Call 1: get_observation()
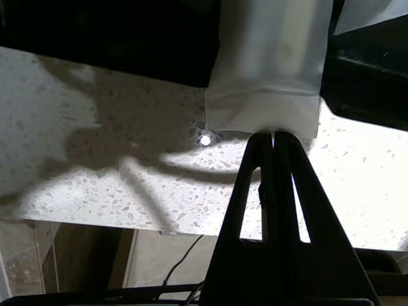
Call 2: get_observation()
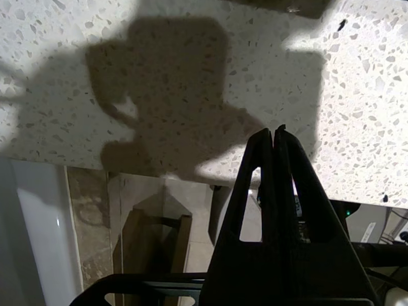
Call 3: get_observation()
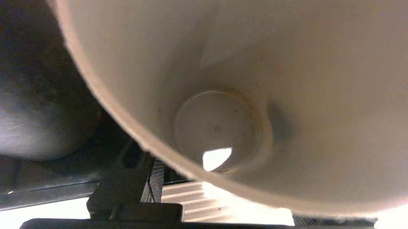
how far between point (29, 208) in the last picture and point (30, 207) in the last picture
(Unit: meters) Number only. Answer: 0.001
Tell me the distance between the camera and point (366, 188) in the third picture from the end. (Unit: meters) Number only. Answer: 0.189
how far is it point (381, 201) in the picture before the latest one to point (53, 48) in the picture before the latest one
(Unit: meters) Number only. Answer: 0.211
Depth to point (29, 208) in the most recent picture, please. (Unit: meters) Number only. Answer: 0.121
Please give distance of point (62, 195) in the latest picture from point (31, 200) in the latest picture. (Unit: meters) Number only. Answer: 0.017
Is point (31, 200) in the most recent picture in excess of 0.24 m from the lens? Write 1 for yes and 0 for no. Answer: 0
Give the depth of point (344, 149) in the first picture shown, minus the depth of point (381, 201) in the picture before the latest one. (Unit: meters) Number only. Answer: -0.031
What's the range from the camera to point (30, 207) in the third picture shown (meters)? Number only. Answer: 0.120
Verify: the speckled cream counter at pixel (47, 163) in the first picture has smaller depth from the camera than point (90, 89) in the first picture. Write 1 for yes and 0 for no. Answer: 0
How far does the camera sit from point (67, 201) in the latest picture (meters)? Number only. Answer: 0.121
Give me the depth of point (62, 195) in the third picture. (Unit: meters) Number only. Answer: 0.122
